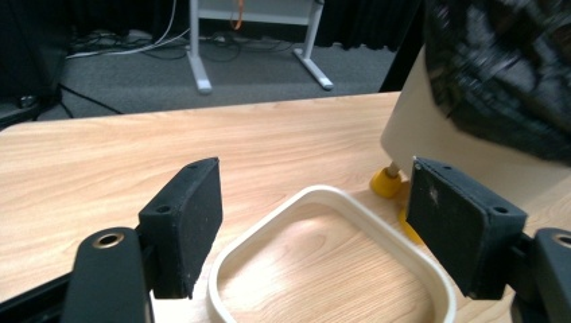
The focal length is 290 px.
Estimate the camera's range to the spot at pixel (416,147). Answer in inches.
Looks like 10.8 inches.
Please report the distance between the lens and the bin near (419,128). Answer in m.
It's about 0.268 metres away.
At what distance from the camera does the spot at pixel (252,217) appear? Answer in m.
0.307 metres.
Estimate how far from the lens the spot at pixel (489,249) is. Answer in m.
Its depth is about 0.067 metres.
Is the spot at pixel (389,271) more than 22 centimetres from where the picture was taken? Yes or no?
Yes
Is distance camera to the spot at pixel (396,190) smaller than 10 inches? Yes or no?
No
